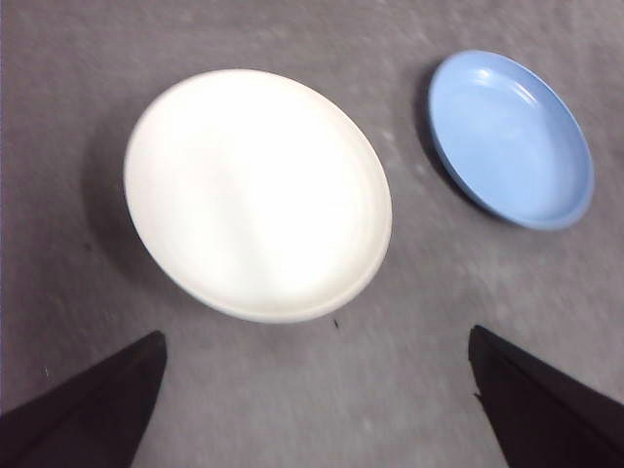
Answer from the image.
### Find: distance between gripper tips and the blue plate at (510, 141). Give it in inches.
17.2 inches

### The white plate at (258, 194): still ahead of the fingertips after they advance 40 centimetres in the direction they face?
nope

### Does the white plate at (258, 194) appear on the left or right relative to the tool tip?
left

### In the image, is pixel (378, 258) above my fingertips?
yep

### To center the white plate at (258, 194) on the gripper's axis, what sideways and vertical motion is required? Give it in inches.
left: 1.9 inches and down: 0.9 inches

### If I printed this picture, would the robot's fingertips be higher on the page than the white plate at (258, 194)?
nope

